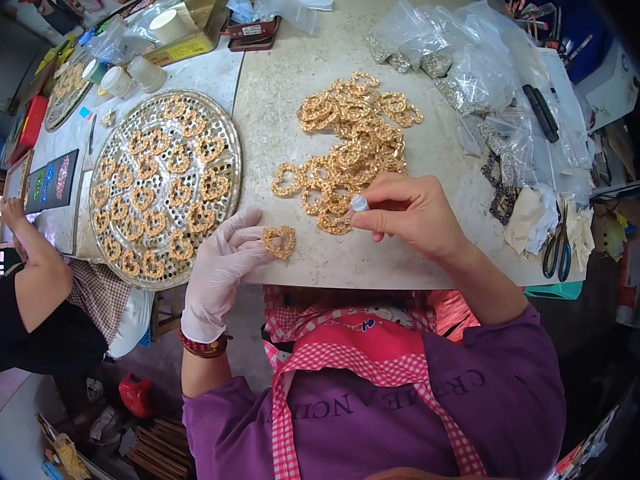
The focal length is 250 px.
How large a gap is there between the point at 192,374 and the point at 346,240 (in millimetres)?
305

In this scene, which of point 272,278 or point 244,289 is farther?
point 244,289

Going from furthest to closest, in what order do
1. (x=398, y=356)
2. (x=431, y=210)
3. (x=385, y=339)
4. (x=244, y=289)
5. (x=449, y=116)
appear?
(x=244, y=289) > (x=449, y=116) > (x=385, y=339) > (x=398, y=356) > (x=431, y=210)

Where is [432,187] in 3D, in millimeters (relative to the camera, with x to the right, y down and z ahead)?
(108, -50, 214)

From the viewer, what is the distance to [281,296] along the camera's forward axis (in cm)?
48.2

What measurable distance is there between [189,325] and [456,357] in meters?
0.324

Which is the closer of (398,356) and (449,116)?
(398,356)

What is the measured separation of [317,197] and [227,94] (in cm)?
24.3

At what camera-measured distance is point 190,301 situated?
257 mm

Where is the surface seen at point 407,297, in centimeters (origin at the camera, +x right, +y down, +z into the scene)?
(18.4, 12.0, 48.6)

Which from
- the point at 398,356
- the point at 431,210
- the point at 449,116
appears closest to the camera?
the point at 431,210

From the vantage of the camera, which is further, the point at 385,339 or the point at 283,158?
the point at 283,158

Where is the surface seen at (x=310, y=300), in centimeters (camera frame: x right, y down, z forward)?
(-1.7, 11.4, 45.5)

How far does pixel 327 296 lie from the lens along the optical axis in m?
0.455

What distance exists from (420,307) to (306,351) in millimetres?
324

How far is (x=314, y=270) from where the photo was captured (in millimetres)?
336

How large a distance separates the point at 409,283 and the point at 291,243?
0.177m

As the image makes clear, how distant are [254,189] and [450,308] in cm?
60.5

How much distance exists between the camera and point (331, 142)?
0.339m

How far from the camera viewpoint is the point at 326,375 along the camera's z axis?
0.258 m

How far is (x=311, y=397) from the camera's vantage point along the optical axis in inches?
9.45

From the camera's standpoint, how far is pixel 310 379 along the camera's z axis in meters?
0.262

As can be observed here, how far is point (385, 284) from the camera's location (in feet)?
1.094
